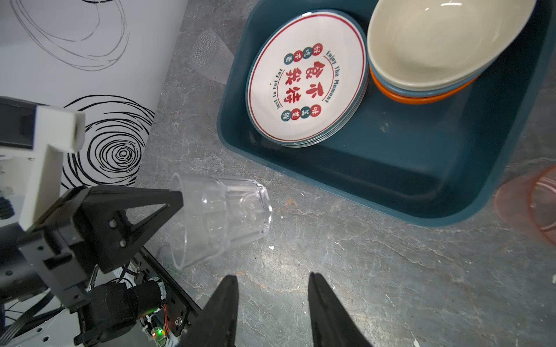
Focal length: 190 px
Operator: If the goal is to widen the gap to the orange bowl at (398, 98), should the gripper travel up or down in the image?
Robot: down
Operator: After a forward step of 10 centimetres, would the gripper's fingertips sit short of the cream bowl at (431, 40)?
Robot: yes
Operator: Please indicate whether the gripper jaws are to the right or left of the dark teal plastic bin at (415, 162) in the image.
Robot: left
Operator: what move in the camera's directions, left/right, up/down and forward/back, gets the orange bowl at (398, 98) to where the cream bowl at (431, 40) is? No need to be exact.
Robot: right 3 centimetres; up 6 centimetres; back 1 centimetre
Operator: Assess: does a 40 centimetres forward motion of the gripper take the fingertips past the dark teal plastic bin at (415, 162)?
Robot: yes
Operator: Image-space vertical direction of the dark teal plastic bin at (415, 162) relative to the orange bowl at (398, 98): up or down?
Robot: down
